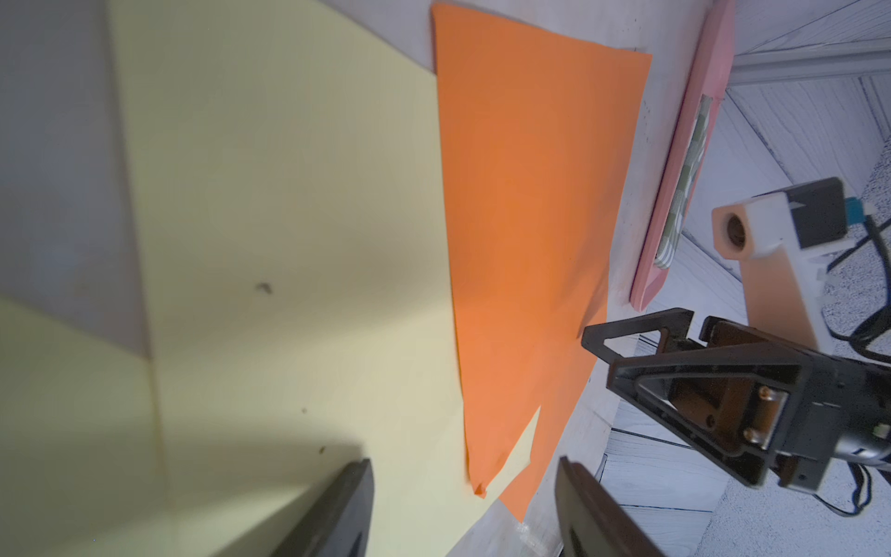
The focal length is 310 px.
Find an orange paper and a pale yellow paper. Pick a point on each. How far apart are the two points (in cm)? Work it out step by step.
Orange paper: at (539, 95), depth ≈ 11.2 cm
Pale yellow paper: at (283, 126), depth ≈ 5.4 cm
Gap across the image ≈ 7.2 cm
Depth gap = 11.2 - 5.4 = 5.8 cm
Distance = √(gap across the image² + depth gap²) = √(7.2² + 5.8²) = 9.2 cm
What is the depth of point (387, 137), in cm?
7.0
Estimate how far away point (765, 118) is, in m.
0.463
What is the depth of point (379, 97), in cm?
6.6
